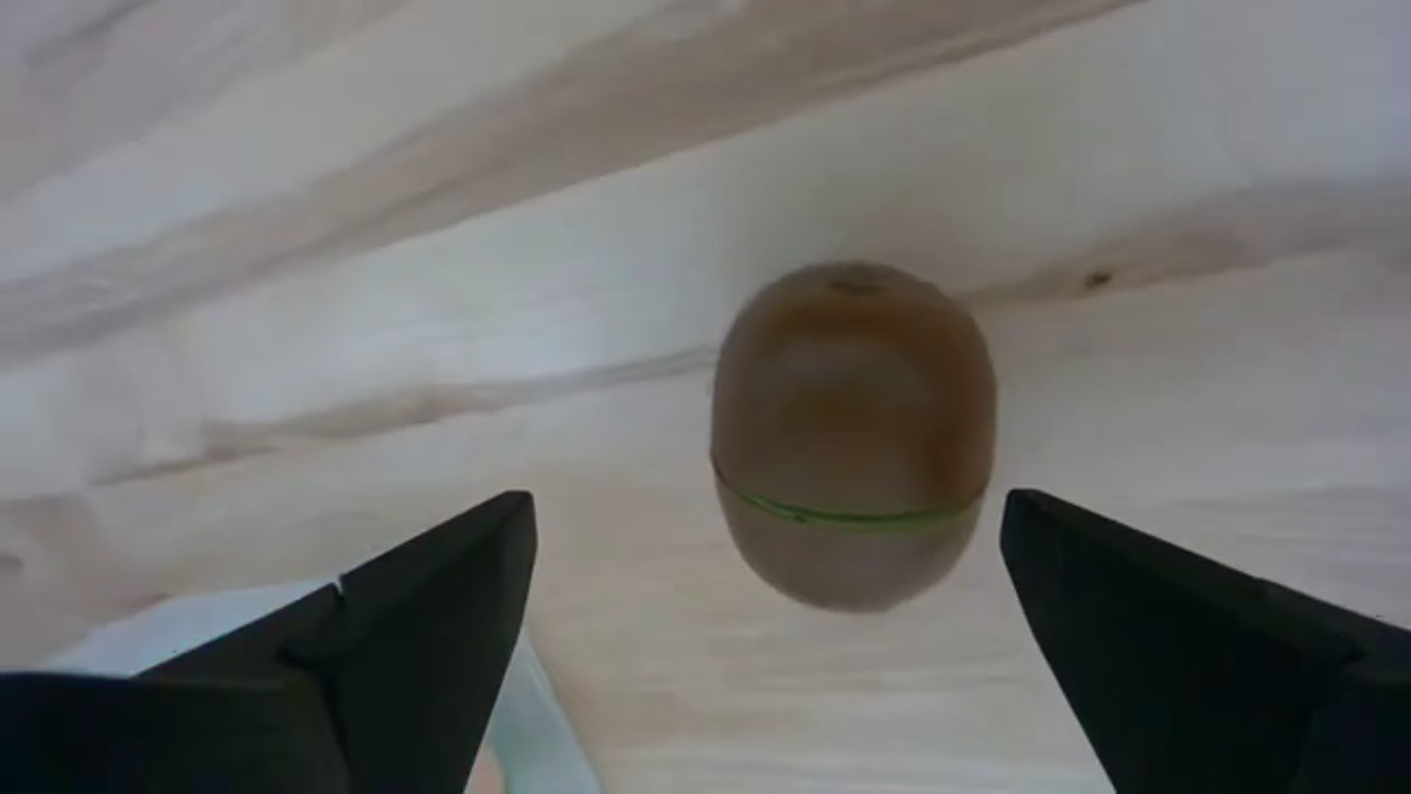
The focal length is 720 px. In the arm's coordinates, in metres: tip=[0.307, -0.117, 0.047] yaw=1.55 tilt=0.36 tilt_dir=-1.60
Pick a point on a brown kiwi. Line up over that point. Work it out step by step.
Brown kiwi: pixel (854, 373)
Spot straight below the gripper: (798, 492)
Gap right in the picture: about 0.007 m
Gap up in the picture: about 0.020 m
Picture right, in the arm's axes = (cos(yaw), sin(yaw)) = (cos(1.55), sin(1.55)) = (0.021, 1.000)
Picture up, in the arm's axes = (-sin(yaw), cos(yaw)) = (-1.000, 0.021)
Move = gap right * picture right + gap up * picture up = 0.007 * (0.021, 1.000) + 0.020 * (-1.000, 0.021) = (-0.020, 0.007) m
Goal = tip + move = (0.307, -0.117) + (-0.020, 0.007) = (0.287, -0.110) m
Distance to move = sqrt((-0.020)^2 + 0.007^2) = 0.021 m
Lined up before moving (within 0.02 m)? 0.021 >= 0.02, so no
